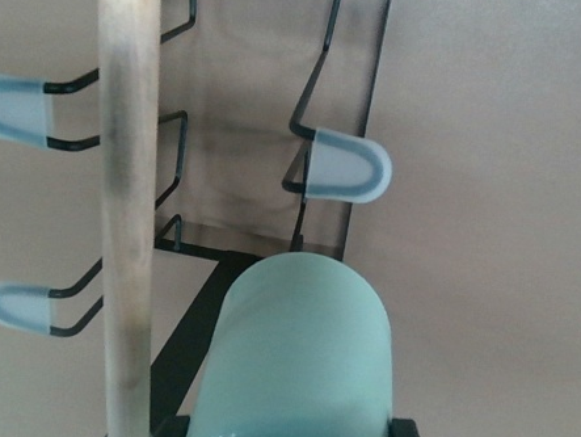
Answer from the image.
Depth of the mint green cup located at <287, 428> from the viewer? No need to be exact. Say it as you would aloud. Twelve centimetres.
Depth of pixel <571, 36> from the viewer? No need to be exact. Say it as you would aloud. Twenty-six centimetres.
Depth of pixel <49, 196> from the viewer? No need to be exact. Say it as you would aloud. Thirty-four centimetres.
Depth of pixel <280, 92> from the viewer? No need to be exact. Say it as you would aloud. Thirty centimetres.
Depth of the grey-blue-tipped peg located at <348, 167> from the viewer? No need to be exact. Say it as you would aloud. Fifteen centimetres.
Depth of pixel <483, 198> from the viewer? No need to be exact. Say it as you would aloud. Thirty centimetres.
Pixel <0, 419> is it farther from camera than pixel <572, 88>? Yes.
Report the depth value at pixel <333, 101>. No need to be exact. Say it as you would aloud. Twenty-nine centimetres.
